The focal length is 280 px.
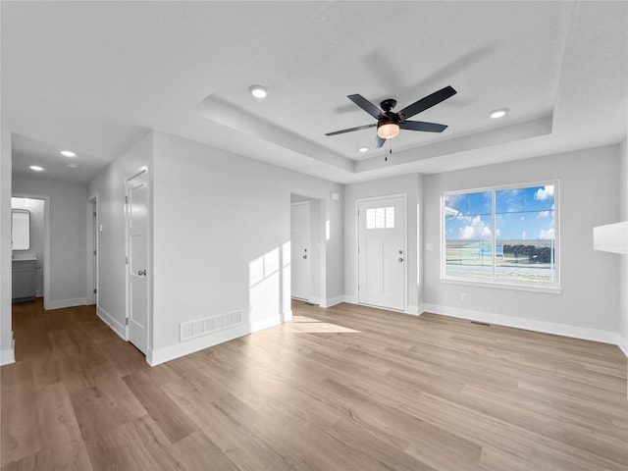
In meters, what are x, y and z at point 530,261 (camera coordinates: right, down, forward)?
(3.14, 0.38, 4.02)

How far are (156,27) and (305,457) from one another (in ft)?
8.89

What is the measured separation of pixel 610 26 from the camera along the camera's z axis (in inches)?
60.8

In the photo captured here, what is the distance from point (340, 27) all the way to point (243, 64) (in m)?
0.68

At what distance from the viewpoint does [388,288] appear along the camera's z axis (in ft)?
16.6

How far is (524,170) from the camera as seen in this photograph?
399 centimetres

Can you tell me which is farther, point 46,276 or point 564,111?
point 46,276

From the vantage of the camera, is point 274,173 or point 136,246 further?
point 274,173

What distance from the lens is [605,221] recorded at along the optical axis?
11.4ft

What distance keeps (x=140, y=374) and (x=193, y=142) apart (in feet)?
8.21

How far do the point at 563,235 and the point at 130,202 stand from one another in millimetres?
5659

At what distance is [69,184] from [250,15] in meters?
5.82

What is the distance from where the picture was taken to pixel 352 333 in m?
3.86

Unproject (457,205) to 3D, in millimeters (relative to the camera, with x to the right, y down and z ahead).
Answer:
(2424, -505, 4680)

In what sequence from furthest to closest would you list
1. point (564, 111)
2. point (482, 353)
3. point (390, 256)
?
point (390, 256) > point (482, 353) > point (564, 111)

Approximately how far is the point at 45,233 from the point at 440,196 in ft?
23.2

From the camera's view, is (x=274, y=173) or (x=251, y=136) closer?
(x=251, y=136)

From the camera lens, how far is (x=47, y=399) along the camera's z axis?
227cm

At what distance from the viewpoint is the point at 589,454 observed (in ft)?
5.66

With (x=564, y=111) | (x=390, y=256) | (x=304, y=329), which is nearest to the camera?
(x=564, y=111)

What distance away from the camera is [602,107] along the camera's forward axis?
2.46 m

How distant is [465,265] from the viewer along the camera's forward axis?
4594 mm

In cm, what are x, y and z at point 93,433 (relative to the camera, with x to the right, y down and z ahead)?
(-151, 136, 190)
